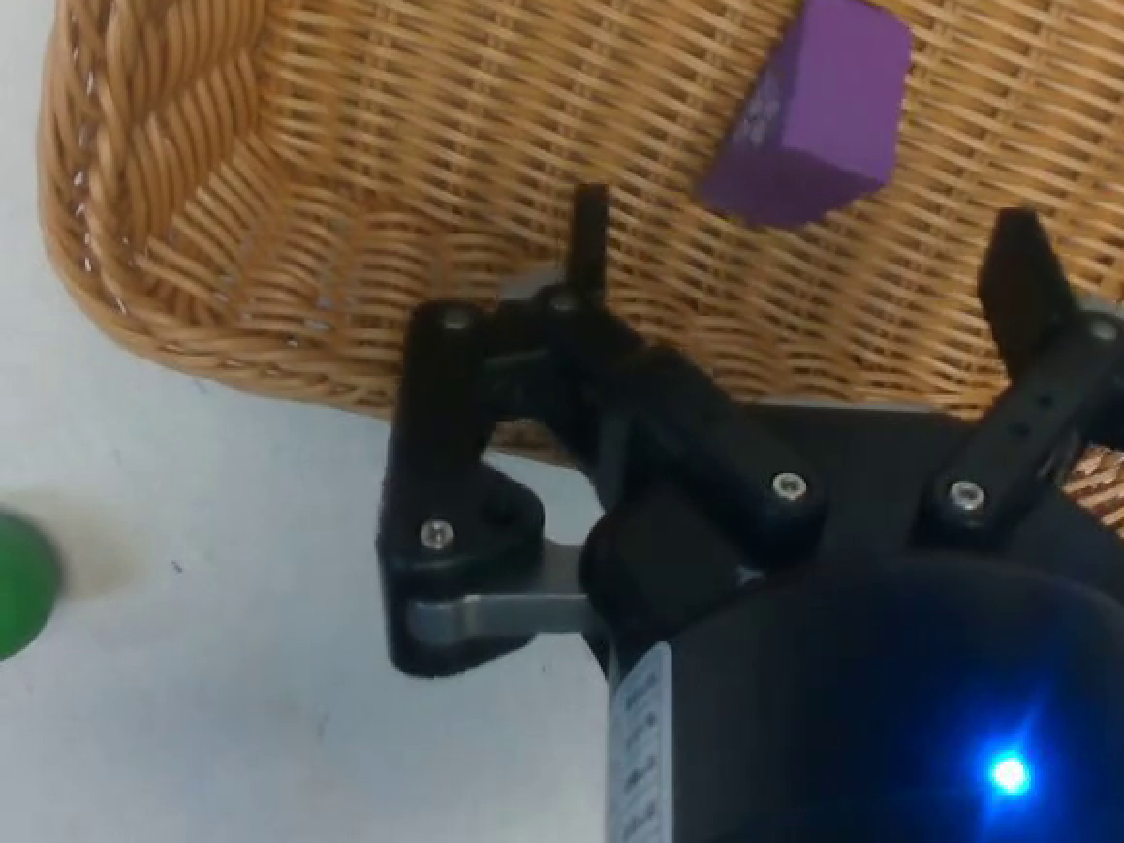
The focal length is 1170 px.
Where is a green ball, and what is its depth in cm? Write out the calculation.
Pixel: (18, 584)
Opposite edges: (32, 520), (32, 642)
Size in pixels = 642 - 520 = 122 px
True size ≈ 3.6 cm
Depth = focal length * true size / size in pixels = 1170 * 3.6 / 122 = 34.5 cm
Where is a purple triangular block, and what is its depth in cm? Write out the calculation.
Pixel: (811, 109)
Opposite edges: (768, 226), (888, 13)
Size in pixels = sqrt((888 - 768)^2 + (226 - 13)^2) = 244 px
True size ≈ 5.8 cm
Depth = focal length * true size / size in pixels = 1170 * 5.8 / 244 = 27.8 cm
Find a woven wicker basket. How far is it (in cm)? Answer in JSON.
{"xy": [231, 204], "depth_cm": 27.5}
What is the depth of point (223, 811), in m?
0.43
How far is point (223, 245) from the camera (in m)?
0.27
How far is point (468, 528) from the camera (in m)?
0.15
